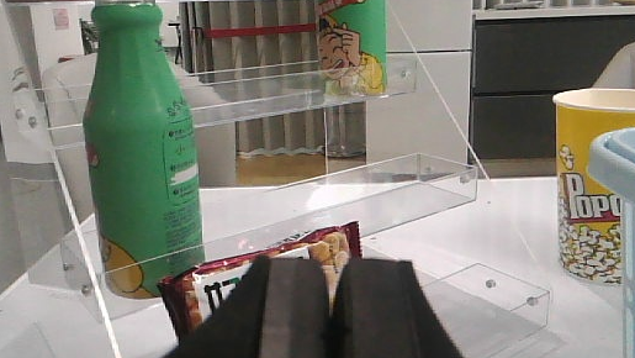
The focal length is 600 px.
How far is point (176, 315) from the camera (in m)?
0.349
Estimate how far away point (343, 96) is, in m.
0.542
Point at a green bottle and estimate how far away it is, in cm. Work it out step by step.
Pixel: (139, 136)
Endpoints: (84, 134), (192, 120)
Apparent size = √((192 - 84)² + (134 - 120)²) = 109 px
Real size ≈ 6.3 cm
Depth = focal length · real size / apparent size = 600 · 6.3 / 109 = 34.7 cm
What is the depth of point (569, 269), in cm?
61.9
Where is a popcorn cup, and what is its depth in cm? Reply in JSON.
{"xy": [588, 111], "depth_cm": 55.0}
